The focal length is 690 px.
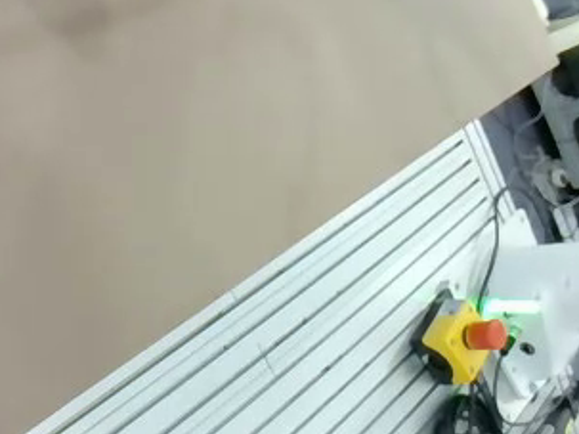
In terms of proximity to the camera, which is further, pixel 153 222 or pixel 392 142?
pixel 392 142

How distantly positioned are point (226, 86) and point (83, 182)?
6.02 inches

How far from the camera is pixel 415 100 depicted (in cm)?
70.7

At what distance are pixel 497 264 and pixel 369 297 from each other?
0.239m

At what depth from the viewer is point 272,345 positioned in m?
0.701

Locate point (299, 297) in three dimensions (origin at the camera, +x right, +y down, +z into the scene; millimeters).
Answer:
(11, 85, 737)

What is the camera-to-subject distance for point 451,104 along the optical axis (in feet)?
2.458

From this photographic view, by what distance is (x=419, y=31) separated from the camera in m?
0.736

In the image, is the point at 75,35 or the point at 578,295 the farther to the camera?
the point at 578,295

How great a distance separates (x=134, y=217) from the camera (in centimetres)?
47.4

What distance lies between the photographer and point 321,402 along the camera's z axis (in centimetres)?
73.3

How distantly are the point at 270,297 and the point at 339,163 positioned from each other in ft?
0.572

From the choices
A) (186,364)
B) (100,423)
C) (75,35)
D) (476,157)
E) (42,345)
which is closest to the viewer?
(42,345)

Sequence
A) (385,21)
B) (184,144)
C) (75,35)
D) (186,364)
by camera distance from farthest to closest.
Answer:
(385,21) → (186,364) → (184,144) → (75,35)

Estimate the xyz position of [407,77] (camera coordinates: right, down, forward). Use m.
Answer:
(0.123, -0.145, 0.705)

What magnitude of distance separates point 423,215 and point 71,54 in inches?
21.70

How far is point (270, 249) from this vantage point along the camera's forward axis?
1.794ft

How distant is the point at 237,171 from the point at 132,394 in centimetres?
22.4

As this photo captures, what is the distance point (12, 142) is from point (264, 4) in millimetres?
268

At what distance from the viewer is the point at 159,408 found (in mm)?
607

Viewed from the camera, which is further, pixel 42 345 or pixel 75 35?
pixel 75 35

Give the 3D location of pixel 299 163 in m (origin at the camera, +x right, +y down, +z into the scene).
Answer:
(0.009, -0.045, 0.583)

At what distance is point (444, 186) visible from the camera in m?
0.936
